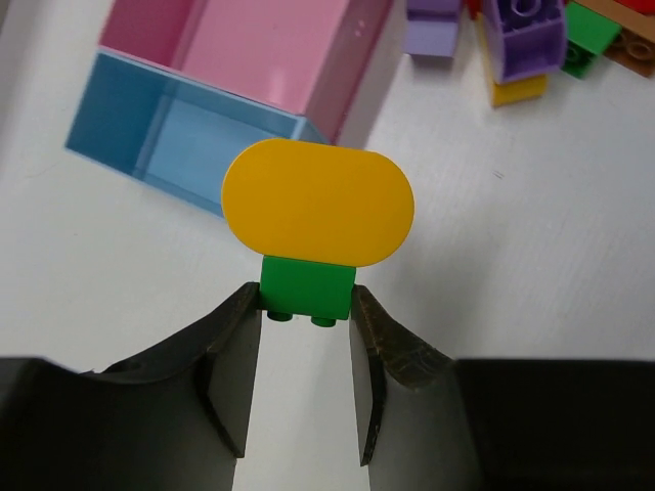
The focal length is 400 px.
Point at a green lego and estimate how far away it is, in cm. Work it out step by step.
Location: (310, 288)
Endpoints: (303, 314), (309, 261)
Apparent size = sqrt((309 - 303)**2 + (314 - 261)**2) = 53 px
Physical size ~ 1.9 cm
Depth = focal length * physical size / apparent size = 400 * 1.9 / 53 = 14.3 cm
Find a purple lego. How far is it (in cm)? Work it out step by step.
Location: (433, 19)
Endpoints: (408, 25), (458, 29)
Apparent size = sqrt((458 - 408)**2 + (29 - 25)**2) = 50 px
Physical size ~ 3.1 cm
Depth = focal length * physical size / apparent size = 400 * 3.1 / 50 = 24.8 cm
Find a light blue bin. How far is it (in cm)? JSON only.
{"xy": [169, 130], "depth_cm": 33.7}
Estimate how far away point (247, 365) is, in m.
0.118
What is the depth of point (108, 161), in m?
0.313
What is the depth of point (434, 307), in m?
0.276
